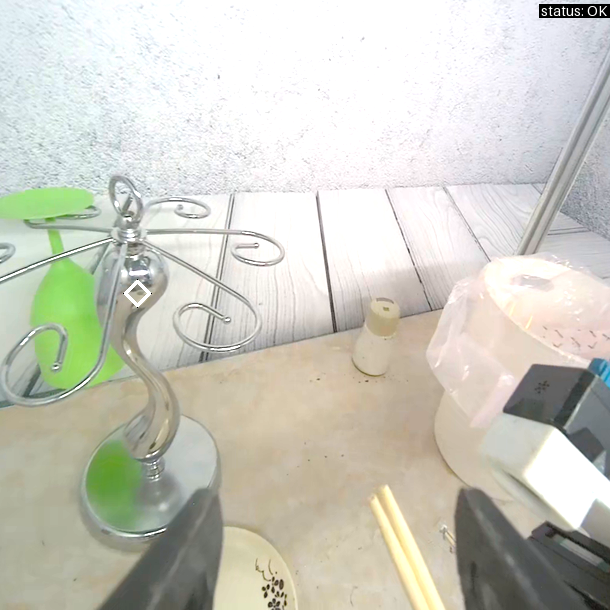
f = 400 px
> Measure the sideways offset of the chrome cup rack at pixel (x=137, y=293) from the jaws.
5.7 inches left
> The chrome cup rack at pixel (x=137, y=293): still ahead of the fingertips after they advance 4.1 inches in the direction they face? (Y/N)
Y
